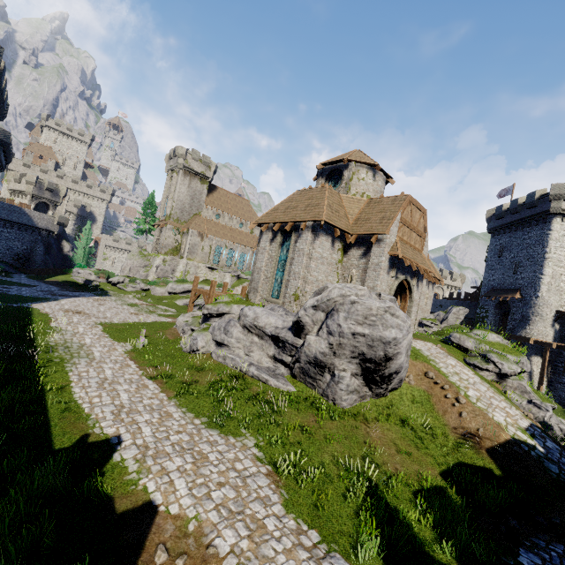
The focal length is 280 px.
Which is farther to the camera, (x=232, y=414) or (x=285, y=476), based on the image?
(x=232, y=414)

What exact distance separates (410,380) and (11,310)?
27177 millimetres

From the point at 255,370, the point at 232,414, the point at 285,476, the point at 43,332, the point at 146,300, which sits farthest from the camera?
the point at 146,300

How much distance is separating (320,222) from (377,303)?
7520mm

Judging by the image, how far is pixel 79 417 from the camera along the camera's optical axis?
9562 mm

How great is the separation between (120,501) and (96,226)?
84.2 m

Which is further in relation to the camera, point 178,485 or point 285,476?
point 285,476

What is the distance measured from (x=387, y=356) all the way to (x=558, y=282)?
31411 mm

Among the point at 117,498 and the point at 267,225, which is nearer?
the point at 117,498

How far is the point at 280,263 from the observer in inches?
776

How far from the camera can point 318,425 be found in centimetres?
1157

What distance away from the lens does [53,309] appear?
924 inches

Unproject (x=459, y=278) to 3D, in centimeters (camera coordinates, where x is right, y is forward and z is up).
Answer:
(3728, 5950, 84)

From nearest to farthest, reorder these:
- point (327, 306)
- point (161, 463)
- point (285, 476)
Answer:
1. point (161, 463)
2. point (285, 476)
3. point (327, 306)

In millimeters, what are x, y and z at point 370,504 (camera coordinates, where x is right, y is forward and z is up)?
(2531, 8141, -6398)

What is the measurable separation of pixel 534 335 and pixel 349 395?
97.2 ft

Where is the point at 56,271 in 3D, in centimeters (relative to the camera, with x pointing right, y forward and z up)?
(-3950, 4947, 193)

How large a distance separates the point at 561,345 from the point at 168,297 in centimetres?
4730

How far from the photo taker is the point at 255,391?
13547 millimetres

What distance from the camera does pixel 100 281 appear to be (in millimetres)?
44219

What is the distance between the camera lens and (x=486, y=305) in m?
38.4

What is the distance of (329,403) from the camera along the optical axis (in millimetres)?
13234

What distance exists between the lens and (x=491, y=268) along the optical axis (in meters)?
39.0
